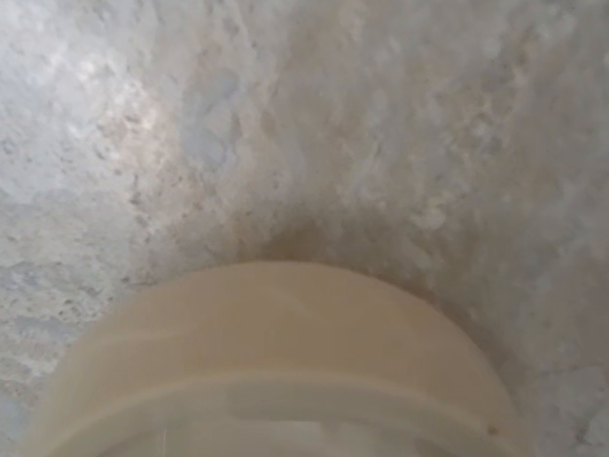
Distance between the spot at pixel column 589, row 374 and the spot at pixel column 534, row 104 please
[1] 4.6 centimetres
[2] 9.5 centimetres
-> [1] 4.6 centimetres
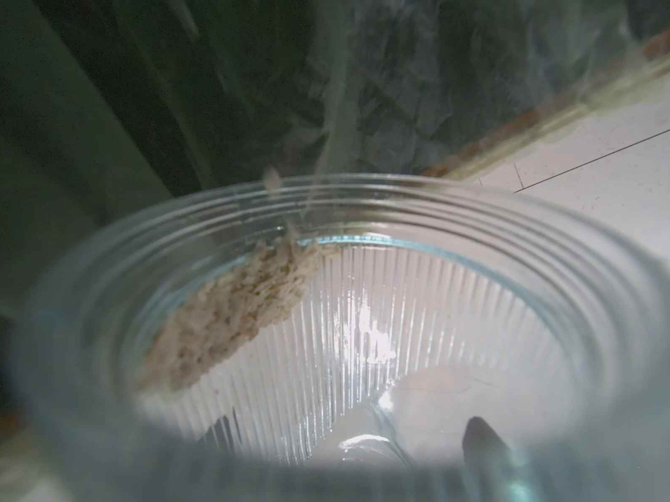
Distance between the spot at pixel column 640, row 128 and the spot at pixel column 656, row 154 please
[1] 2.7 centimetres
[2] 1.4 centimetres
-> [1] 2.7 centimetres
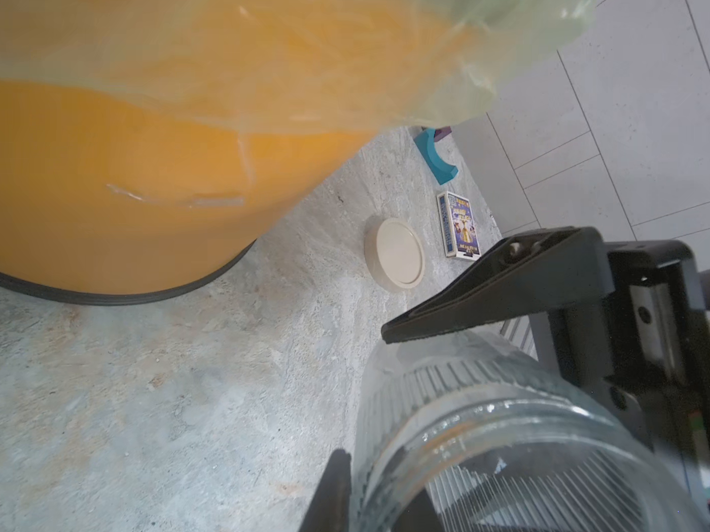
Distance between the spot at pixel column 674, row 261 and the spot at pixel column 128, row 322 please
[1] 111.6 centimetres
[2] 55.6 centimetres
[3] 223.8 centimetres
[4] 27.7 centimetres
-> [4] 27.7 centimetres
